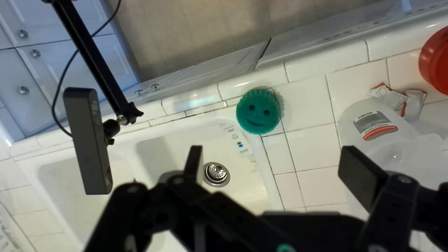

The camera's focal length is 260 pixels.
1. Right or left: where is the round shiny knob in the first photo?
Left.
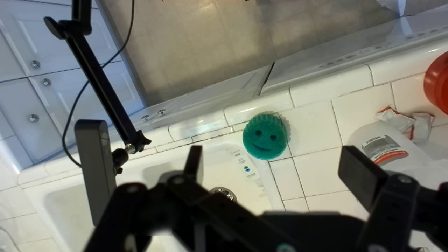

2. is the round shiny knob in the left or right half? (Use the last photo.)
Left.
